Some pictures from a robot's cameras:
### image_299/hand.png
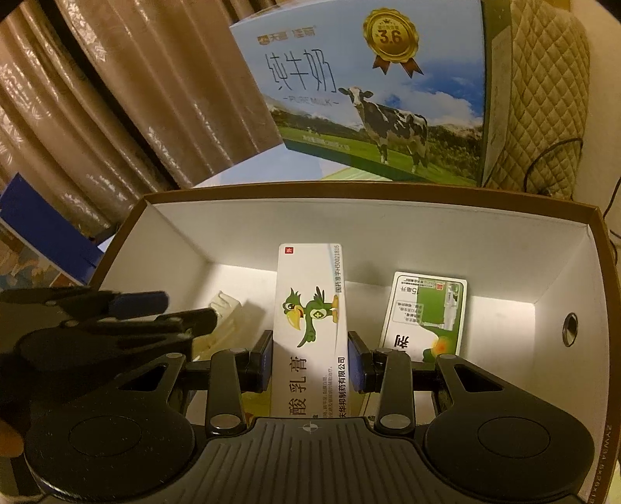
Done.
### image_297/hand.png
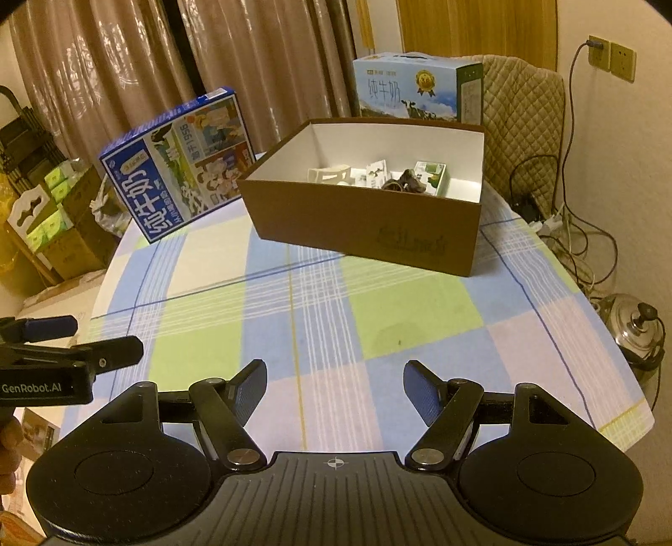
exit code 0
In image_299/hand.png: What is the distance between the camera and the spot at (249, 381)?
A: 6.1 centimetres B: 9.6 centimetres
B
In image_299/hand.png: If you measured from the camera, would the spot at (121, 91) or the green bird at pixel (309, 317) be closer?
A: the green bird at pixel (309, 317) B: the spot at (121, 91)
A
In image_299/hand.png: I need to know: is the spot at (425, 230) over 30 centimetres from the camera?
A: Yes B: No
B
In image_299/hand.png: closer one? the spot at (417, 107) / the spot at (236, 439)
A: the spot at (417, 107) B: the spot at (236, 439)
B
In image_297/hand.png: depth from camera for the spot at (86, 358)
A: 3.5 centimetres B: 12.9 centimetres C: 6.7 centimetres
B
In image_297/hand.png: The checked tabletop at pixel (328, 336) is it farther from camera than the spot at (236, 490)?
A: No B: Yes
B
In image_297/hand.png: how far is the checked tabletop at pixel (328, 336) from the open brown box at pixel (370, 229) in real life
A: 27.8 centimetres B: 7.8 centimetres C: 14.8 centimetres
C
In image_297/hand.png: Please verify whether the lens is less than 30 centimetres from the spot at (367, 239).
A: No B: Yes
A
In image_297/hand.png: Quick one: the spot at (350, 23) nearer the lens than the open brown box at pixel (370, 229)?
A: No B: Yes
A
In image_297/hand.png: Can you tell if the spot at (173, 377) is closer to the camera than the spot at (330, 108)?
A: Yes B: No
A
